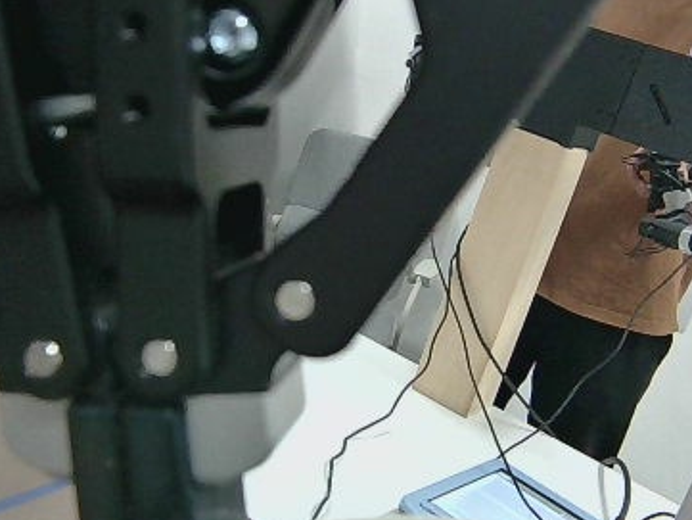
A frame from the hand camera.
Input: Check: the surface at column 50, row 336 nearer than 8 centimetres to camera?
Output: nope
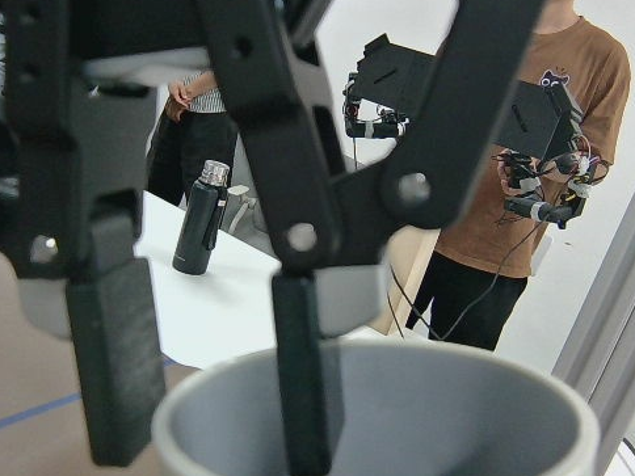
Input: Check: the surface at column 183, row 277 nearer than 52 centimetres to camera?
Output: nope
